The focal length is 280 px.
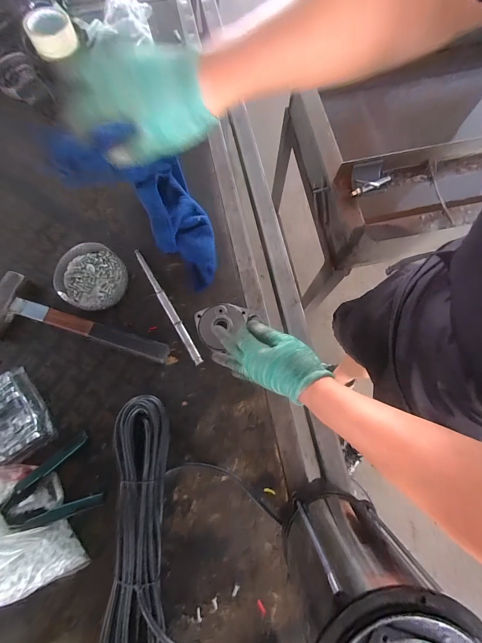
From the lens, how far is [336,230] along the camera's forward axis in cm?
73.0

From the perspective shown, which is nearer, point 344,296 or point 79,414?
point 79,414

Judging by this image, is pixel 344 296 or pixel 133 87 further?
pixel 344 296

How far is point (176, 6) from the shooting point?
2.473ft

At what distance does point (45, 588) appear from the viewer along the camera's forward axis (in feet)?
1.39

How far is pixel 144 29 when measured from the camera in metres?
0.70

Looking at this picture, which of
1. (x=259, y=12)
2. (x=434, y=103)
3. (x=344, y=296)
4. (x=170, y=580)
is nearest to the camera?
(x=259, y=12)

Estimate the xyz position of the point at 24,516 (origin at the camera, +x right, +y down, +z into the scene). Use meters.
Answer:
(-0.330, 0.297, 0.430)

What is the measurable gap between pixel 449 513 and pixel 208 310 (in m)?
0.41

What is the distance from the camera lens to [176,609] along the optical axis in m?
0.42

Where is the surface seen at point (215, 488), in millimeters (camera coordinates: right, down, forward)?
(-41, 267, 451)

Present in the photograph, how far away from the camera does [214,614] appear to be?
0.42 meters

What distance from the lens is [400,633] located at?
7.63 inches

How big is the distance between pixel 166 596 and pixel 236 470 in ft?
0.68

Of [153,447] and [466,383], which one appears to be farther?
[153,447]

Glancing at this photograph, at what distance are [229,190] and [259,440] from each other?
0.51m

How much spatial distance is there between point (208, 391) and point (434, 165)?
2.171 feet

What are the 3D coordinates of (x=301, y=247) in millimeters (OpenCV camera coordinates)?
(319, -390, 1480)

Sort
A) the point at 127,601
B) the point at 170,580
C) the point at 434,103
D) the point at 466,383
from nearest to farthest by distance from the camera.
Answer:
the point at 466,383
the point at 127,601
the point at 170,580
the point at 434,103

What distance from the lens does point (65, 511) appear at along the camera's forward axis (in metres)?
0.43

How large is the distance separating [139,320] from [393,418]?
438 mm

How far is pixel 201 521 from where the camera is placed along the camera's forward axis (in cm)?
44.6

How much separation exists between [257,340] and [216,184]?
1.140 ft
